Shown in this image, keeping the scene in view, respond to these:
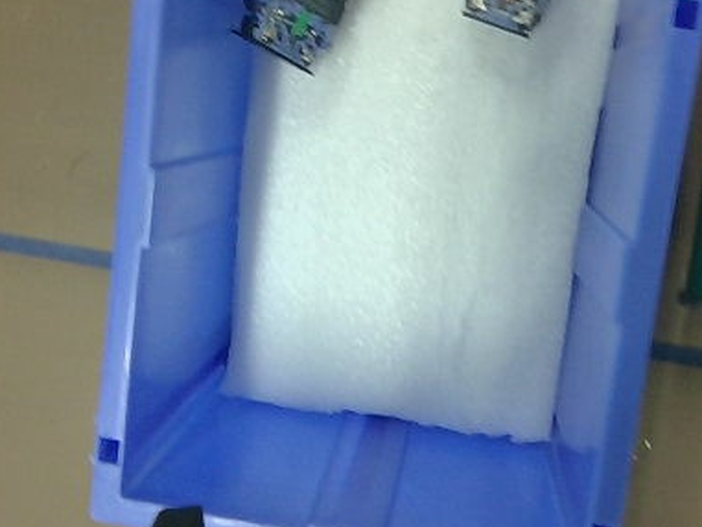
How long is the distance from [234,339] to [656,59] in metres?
0.243

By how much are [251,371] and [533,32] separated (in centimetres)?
21.7

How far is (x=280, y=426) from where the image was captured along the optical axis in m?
0.426

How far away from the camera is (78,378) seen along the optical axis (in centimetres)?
48.4

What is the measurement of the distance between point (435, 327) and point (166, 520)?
0.288 m

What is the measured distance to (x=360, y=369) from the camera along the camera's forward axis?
1.412ft

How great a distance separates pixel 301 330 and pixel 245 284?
0.118ft

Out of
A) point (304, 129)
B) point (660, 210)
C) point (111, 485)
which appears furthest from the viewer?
point (304, 129)

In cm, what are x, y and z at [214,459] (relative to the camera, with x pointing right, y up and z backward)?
(-6.1, -8.8, -39.4)

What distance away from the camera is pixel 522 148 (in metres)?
0.401

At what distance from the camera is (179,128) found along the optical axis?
13.70 inches

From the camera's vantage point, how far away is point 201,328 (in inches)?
16.01

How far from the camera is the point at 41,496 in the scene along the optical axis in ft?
1.639

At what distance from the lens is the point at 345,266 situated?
16.63 inches

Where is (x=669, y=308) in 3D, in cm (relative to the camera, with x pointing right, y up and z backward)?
(16.2, -2.3, -42.8)

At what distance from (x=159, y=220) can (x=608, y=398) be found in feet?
0.623

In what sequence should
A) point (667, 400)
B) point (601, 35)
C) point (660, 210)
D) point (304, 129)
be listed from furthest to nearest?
point (667, 400), point (304, 129), point (601, 35), point (660, 210)

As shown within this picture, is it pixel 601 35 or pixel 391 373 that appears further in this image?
pixel 391 373

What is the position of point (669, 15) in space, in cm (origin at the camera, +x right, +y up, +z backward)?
(11.3, 8.8, -29.3)

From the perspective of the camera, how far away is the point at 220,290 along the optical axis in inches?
16.53

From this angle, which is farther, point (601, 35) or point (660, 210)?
point (601, 35)

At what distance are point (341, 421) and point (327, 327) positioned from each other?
0.049 m

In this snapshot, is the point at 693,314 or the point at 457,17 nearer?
the point at 457,17
